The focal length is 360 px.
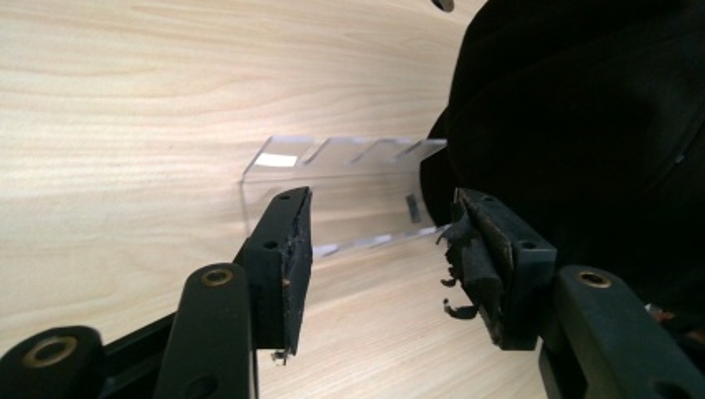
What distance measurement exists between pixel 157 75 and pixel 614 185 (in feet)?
0.915

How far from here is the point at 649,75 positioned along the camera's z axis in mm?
154

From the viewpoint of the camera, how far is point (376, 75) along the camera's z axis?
356 millimetres

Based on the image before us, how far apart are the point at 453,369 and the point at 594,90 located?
23.7 cm

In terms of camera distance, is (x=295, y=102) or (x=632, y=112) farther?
(x=295, y=102)

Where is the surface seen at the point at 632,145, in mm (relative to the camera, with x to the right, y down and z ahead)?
(124, -24, 159)

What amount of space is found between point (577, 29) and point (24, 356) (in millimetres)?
224

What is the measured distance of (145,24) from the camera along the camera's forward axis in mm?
252

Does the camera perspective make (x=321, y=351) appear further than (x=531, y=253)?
Yes

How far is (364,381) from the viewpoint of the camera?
0.850 ft

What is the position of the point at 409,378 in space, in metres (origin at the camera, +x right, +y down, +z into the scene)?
(0.044, 0.138, 0.279)

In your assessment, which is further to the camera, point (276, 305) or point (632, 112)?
point (632, 112)

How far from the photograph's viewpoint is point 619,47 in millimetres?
160

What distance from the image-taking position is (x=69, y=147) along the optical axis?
0.208m

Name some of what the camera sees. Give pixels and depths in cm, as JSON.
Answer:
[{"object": "cap", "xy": [582, 125], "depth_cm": 17.3}]

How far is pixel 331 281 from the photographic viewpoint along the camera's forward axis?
0.881 feet

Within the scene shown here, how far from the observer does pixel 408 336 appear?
0.945 ft

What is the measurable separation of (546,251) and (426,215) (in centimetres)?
26.2
